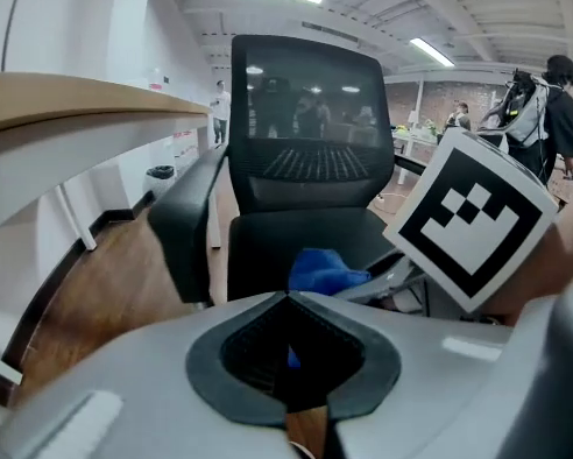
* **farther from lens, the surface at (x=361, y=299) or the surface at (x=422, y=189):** the surface at (x=361, y=299)
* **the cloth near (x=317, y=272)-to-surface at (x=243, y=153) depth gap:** 7 in
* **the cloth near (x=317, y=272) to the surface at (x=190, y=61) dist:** 177 in
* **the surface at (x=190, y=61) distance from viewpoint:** 92 in
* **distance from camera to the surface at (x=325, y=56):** 15 in
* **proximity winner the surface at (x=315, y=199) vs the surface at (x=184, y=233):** the surface at (x=184, y=233)
